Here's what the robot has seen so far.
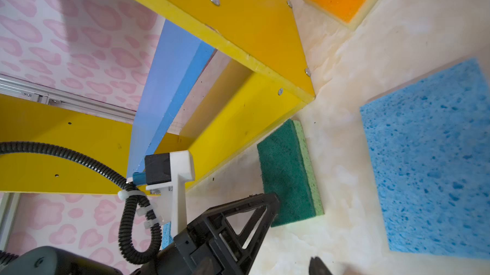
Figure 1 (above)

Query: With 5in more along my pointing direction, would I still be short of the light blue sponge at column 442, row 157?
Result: No
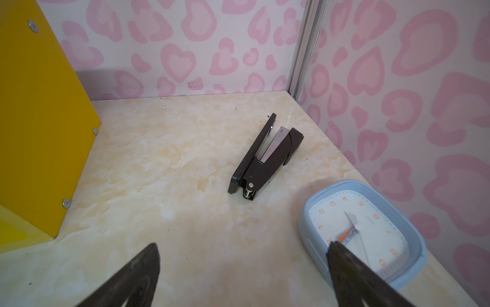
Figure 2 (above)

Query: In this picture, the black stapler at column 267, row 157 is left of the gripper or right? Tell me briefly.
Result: Right.
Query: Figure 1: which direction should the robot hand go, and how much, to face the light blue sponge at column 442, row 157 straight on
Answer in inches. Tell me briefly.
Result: The offset is 5.0in to the right and 1.3in up.
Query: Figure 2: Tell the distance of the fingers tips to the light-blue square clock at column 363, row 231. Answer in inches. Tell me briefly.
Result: Around 5.3in, I'd say.
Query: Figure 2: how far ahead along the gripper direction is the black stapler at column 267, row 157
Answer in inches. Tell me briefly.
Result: Approximately 5.9in.
